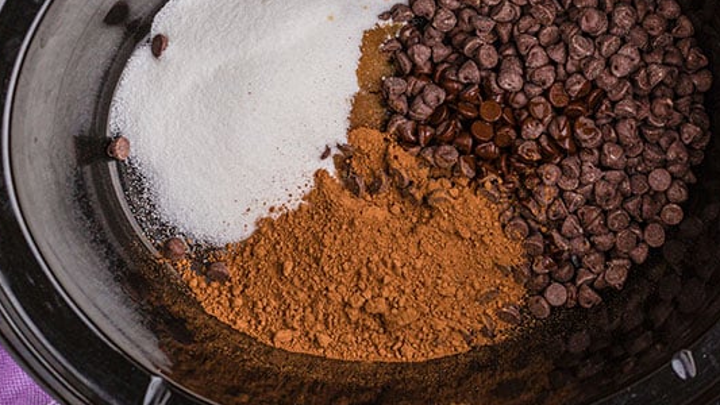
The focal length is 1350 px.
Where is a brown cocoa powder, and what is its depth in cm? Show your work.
Location: (372, 265)
Endpoints: (188, 284), (520, 246)
Apparent size = √((520 − 188)² + (284 − 246)²) = 334 px
Actual size ≈ 13.8 cm
Distance from the camera = focal length × actual size ÷ apparent size = 1350 × 13.8 ÷ 334 = 55.8 cm
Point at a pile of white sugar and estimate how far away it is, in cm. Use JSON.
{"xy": [253, 78], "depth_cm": 56.1}
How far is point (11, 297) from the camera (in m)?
0.52
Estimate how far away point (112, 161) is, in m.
0.58
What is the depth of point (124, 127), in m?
0.58
